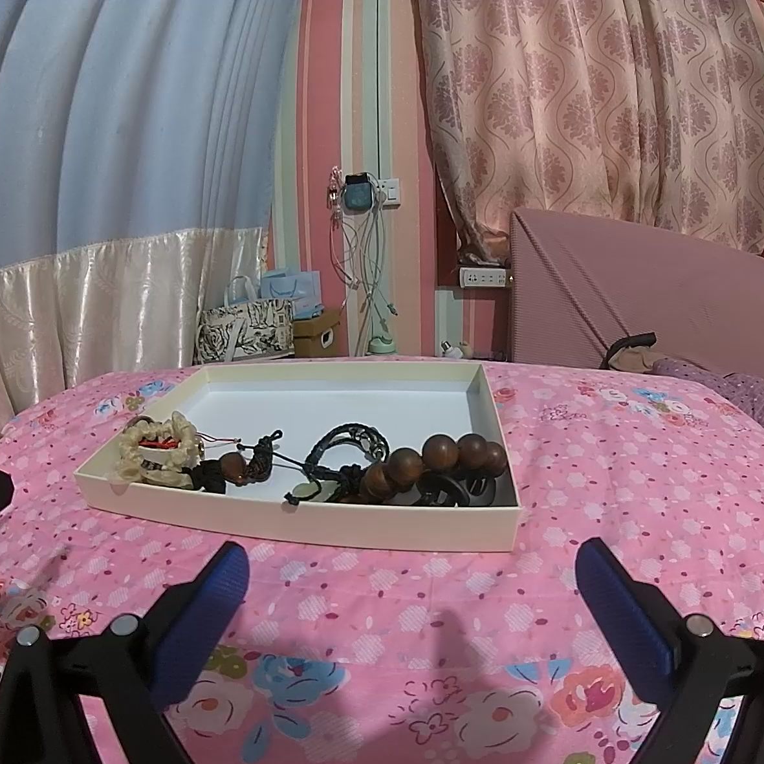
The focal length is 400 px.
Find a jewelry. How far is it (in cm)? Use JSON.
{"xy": [402, 462], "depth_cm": 21.1}
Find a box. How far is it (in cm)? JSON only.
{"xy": [343, 517], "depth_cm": 21.6}
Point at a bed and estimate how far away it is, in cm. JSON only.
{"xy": [635, 491], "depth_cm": 25.7}
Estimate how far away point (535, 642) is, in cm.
16.3
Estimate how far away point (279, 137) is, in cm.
102.0
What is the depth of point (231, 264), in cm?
114.1
